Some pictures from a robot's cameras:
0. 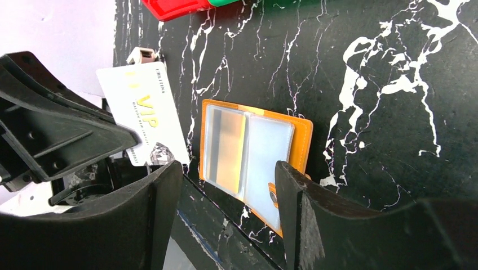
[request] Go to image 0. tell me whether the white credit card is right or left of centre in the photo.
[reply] Left.
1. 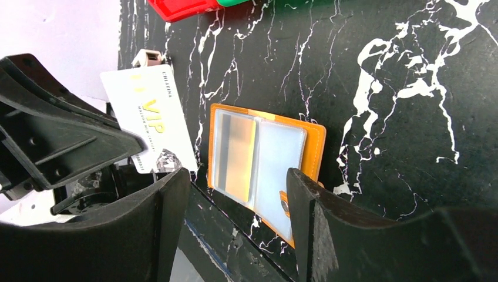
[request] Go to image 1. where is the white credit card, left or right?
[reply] Left.
